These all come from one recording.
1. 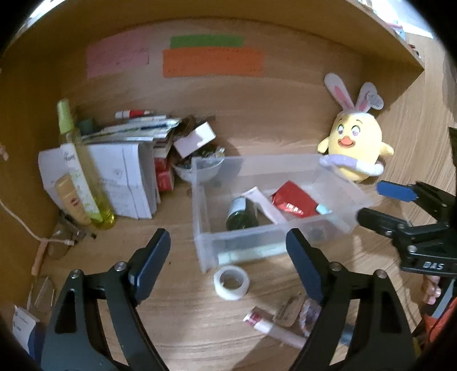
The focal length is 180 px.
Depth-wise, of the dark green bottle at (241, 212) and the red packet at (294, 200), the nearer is the dark green bottle.
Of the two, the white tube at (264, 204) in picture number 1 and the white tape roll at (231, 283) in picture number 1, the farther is the white tube.
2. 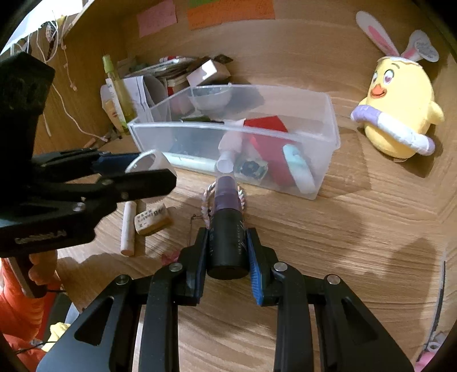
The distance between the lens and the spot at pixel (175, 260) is 6 inches.
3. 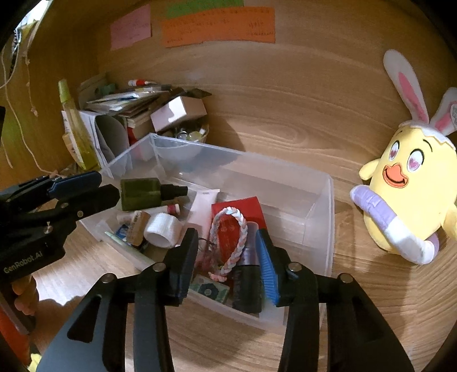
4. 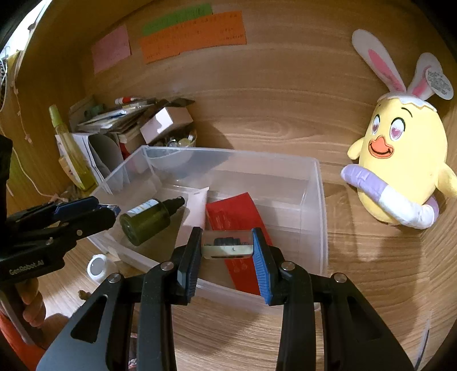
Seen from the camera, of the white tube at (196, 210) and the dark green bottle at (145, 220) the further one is the white tube.
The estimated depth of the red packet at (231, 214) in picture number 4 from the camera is 8 inches.
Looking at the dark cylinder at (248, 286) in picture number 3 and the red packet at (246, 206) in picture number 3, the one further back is the red packet.
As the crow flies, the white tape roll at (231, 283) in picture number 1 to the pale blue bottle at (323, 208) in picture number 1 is 8 inches.
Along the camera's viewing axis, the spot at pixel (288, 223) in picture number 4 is 8 inches out.
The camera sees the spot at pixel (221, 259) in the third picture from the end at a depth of 4 inches.
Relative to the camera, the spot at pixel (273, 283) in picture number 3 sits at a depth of 3 inches.
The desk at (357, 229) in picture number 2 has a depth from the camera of 5 inches.
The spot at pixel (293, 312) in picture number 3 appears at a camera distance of 2 inches.
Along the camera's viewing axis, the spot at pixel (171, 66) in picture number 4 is 10 inches out.
